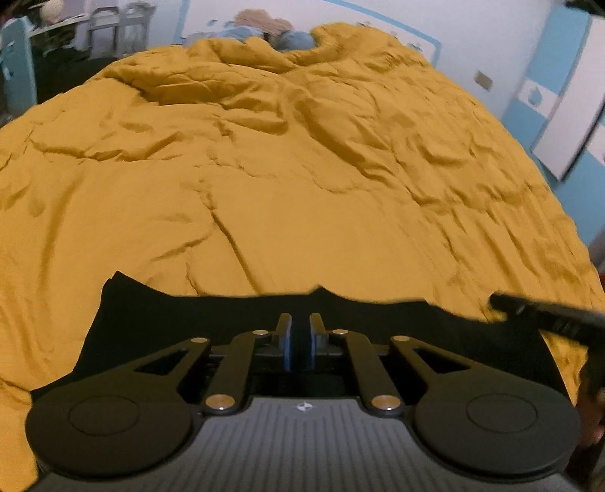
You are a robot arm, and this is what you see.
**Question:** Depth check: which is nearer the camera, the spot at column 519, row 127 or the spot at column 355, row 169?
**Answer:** The spot at column 355, row 169

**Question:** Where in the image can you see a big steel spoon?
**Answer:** I don't see any big steel spoon in this image.

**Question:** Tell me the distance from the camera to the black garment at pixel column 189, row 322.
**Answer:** 19.6 cm

